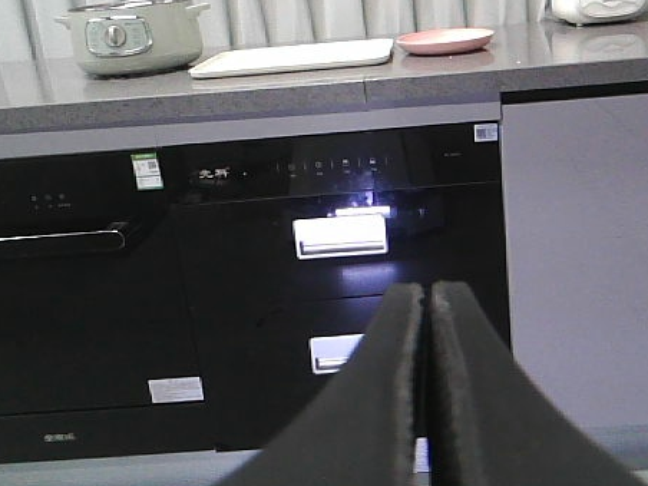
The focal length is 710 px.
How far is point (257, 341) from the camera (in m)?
1.356
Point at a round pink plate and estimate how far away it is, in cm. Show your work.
Pixel: (475, 36)
Opposite edges: (397, 44), (490, 39)
Size in the image = √((490 - 397)² + (44 - 39)²) = 93 px
Actual size ≈ 18.3 cm
Distance = focal length · actual size / size in the image = 710 · 18.3 / 93 = 139.7 cm
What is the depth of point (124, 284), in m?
1.314
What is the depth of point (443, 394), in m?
0.092
